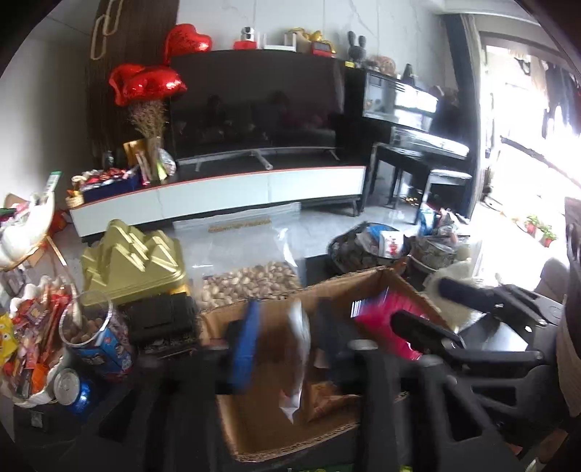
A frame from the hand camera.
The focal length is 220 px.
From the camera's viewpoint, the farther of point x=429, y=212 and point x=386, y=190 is point x=386, y=190.
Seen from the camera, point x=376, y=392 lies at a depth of 53 mm.
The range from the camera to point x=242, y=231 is 348 mm.
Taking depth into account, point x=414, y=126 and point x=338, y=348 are 2080 mm apart.
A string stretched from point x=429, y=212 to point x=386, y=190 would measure 1688 mm.
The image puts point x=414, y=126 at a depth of 1493 mm.
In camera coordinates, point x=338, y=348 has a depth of 76 mm.
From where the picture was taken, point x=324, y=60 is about 1104 mm away.
